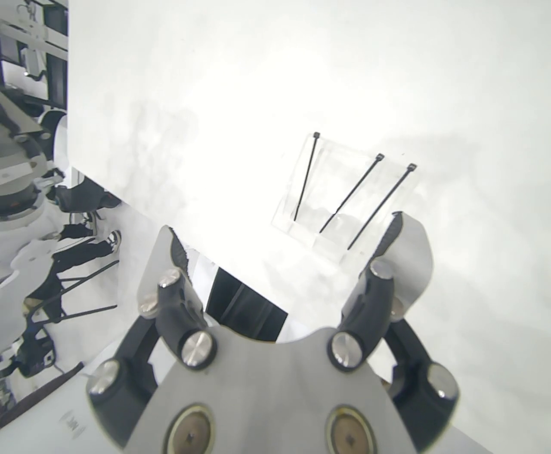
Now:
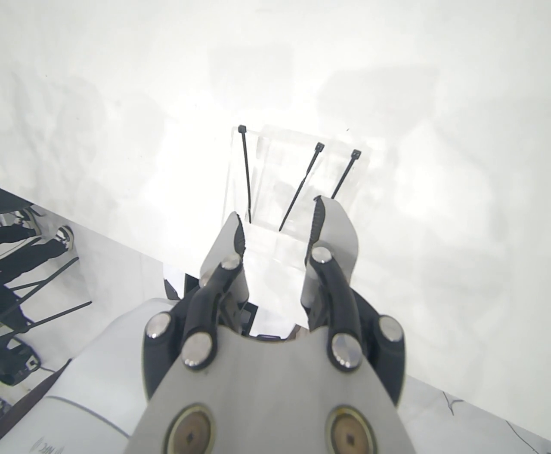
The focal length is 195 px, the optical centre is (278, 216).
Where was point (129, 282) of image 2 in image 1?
hidden
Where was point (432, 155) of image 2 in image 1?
[485, 178]
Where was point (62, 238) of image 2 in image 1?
[111, 241]
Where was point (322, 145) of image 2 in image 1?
[382, 156]
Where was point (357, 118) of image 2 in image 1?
[411, 144]
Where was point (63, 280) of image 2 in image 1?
[100, 279]
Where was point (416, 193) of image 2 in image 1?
[469, 213]
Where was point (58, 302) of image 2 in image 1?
[89, 300]
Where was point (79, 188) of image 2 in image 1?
[160, 189]
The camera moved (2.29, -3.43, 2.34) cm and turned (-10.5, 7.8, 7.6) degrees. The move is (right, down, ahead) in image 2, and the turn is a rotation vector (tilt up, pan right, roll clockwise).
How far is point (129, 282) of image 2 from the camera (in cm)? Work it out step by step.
Same point in image 1: hidden, so can't triangulate
Depth by eye: about 152.9 cm
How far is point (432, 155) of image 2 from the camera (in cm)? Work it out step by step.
Same point in image 1: (485, 178)
Lens distortion: small
Corrected for the turn = (485, 178) rotated by (10.5, -7.8, -7.6) degrees = (437, 122)
Shift in y = 122 - 155 = -33 px
Pixels from centre = 122 - 216 = -94 px
Depth = (focal length * move down - pixels from centre * move ahead) / shift = (195 * (-3.43) - (-94) * 2.34) / (-33) = (-668.85 - (-219.96)) / (-33) = -448.89 / (-33) = 13.6 cm
